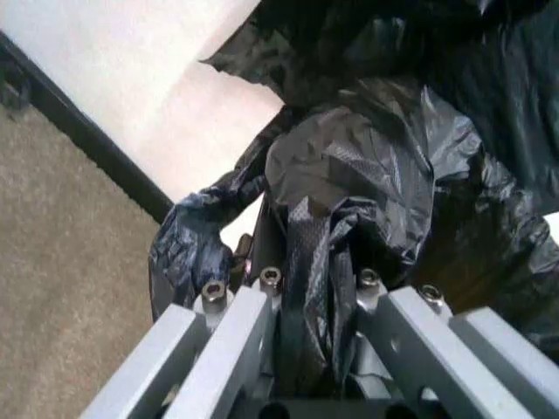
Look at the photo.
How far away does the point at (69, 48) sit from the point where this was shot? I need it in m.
0.338 m
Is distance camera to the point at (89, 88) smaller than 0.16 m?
No
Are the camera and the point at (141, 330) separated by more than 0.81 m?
No
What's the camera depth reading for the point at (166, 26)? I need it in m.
0.307 m
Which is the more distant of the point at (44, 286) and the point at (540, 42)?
The point at (44, 286)
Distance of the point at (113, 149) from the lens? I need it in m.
0.420 m
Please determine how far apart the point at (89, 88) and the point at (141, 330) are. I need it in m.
0.271 m
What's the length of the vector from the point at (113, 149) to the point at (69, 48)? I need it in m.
0.114 m
